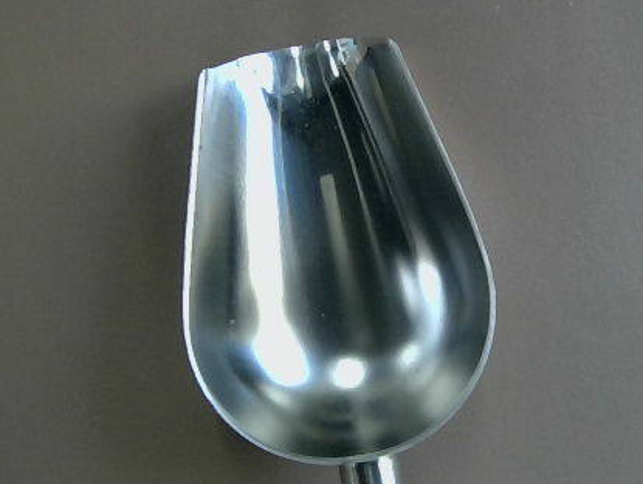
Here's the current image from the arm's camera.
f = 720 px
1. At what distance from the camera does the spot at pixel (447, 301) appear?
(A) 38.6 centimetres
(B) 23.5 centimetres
(B) 23.5 centimetres
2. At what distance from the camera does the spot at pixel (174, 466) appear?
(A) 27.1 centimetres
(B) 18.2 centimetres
(A) 27.1 centimetres
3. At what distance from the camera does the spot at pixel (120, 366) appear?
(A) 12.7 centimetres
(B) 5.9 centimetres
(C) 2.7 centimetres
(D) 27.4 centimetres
(D) 27.4 centimetres
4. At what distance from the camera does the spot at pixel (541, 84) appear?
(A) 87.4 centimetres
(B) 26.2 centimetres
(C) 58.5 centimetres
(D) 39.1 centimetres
(B) 26.2 centimetres
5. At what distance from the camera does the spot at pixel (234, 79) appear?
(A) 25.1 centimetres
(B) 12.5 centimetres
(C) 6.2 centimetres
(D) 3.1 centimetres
(A) 25.1 centimetres
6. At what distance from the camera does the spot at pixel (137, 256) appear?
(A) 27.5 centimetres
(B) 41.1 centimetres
(A) 27.5 centimetres
